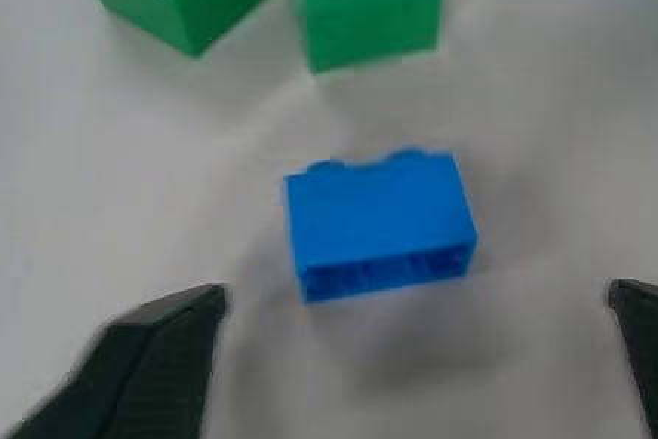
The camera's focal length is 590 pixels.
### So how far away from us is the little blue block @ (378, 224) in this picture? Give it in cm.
~10.2cm

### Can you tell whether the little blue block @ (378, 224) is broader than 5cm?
no

